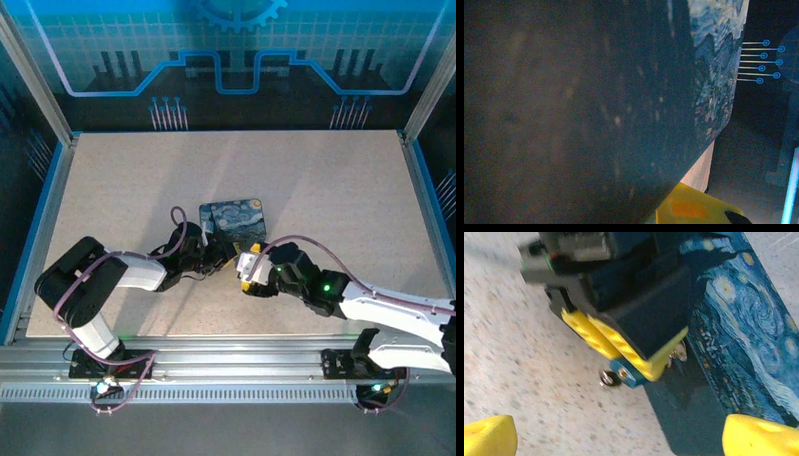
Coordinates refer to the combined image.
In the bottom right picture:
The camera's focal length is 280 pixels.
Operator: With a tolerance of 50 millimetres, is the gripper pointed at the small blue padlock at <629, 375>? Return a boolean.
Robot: True
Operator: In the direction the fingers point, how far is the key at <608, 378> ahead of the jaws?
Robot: 115 millimetres
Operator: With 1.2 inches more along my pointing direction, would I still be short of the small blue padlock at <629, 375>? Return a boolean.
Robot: True
